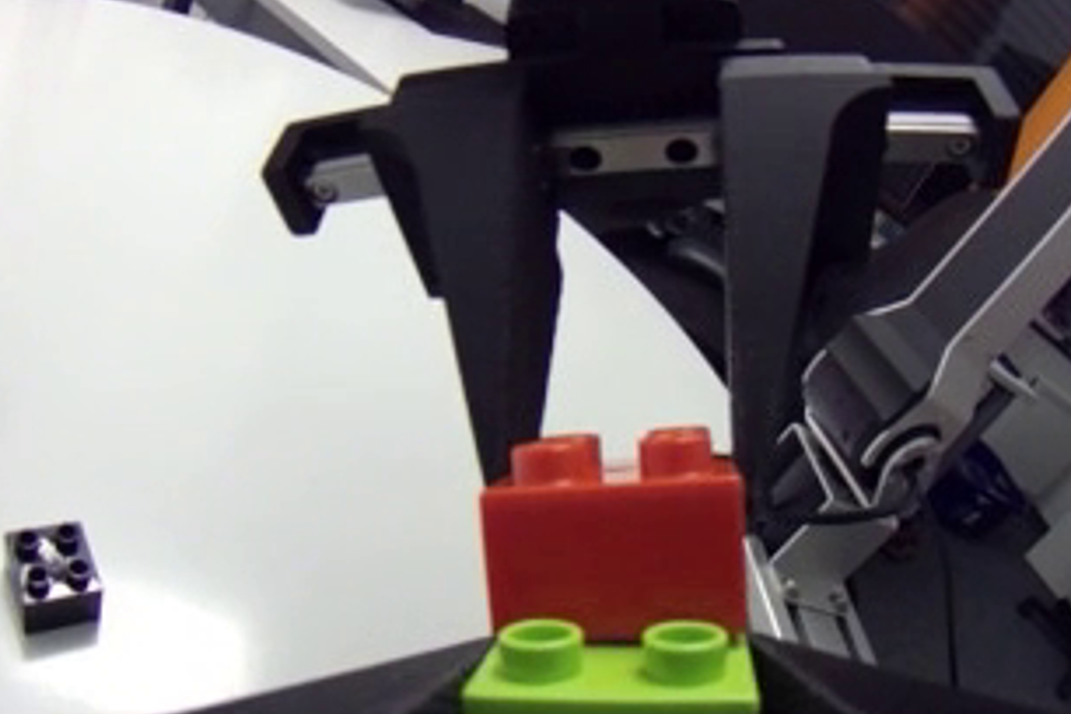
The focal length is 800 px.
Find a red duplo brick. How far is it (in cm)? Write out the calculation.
Pixel: (610, 547)
Edge pixels: (483, 547), (742, 529)
Size in the image = √((742 - 483)² + (547 - 529)²) = 260 px
Actual size ≈ 3.1 cm
Distance from the camera = focal length × actual size / size in the image = 800 × 3.1 / 260 = 9.5 cm
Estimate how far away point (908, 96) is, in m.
0.15
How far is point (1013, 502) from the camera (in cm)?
277.8
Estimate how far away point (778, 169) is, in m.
0.12
